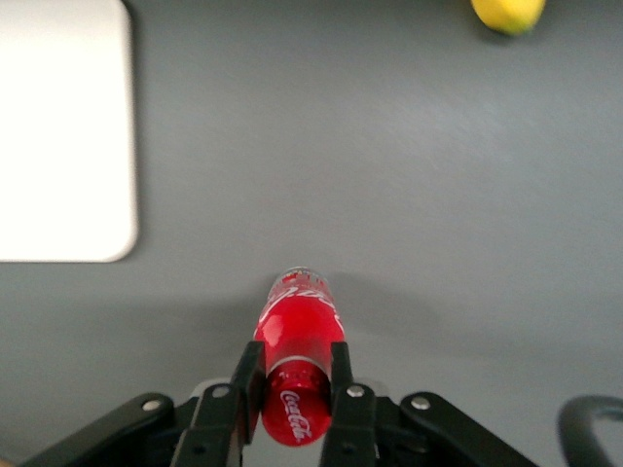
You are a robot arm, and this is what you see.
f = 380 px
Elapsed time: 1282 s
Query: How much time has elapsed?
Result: The elapsed time is 1282 seconds.
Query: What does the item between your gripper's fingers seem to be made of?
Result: It seems to be made of plastic.
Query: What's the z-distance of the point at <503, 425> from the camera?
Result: 378 mm
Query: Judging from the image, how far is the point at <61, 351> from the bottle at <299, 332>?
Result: 344 mm
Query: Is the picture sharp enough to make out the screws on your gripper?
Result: Yes, sharp enough
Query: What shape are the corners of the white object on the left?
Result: The corner in full view is rounded.
